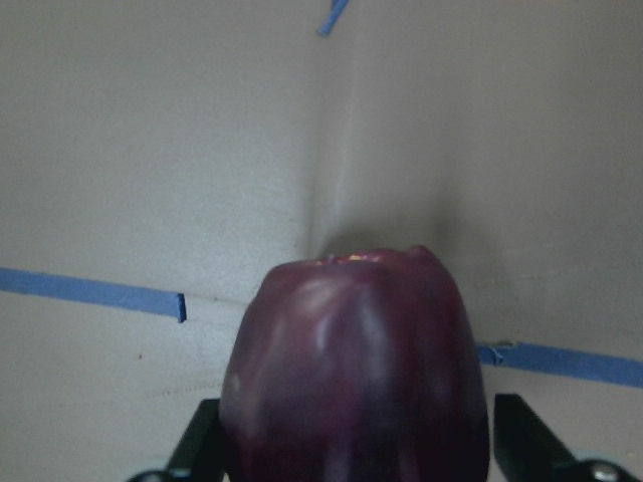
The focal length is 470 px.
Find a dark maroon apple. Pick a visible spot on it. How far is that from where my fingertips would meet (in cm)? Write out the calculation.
Where the fingertips would meet: at (357, 409), depth ≈ 16.0 cm
Dark maroon apple: at (354, 382), depth ≈ 12.3 cm
Ahead = object depth - fingertip depth = 12.3 - 16.0 = -3.7 cm
Right of the fingertips ≈ -0.4 cm
Down from the fingertips ≈ -2.0 cm
Total distance = √(ahead² + right² + down²) = √((-3.7)² + (-0.4)² + (-2.0)²) = 4.2 cm
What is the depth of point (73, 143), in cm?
17.5
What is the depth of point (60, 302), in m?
0.191
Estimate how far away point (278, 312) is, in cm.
13.3
